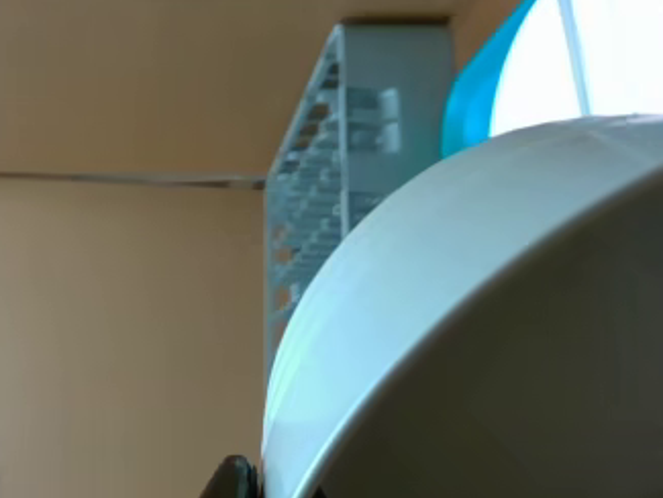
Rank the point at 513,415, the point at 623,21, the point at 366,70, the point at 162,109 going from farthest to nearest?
the point at 162,109 → the point at 366,70 → the point at 623,21 → the point at 513,415

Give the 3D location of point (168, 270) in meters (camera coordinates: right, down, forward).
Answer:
(-0.302, 0.040, 1.196)

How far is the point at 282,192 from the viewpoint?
1.036 m

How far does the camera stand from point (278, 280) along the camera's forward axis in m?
1.020

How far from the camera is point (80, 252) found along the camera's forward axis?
1.163 metres

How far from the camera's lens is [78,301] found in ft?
3.745

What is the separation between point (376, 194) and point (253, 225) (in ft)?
2.348

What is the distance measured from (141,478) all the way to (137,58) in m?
0.743

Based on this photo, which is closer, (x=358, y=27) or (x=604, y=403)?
(x=604, y=403)

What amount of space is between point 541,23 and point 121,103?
528mm

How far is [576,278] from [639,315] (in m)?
0.015

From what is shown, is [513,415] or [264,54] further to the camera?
[264,54]

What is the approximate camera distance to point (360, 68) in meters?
0.591

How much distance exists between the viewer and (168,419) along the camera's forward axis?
1135 millimetres

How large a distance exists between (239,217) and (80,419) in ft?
1.520

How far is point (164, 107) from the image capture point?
0.803 metres

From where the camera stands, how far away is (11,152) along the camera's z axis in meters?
0.971

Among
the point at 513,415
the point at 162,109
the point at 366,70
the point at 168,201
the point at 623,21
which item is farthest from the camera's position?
the point at 168,201

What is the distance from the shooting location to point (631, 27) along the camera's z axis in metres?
0.349

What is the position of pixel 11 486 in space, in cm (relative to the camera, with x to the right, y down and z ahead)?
(-53.2, 39.6, 104.4)

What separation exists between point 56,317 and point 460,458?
112.4cm

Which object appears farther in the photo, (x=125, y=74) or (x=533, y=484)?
(x=125, y=74)

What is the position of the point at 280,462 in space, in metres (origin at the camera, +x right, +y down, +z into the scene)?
(-0.006, 0.025, 0.078)
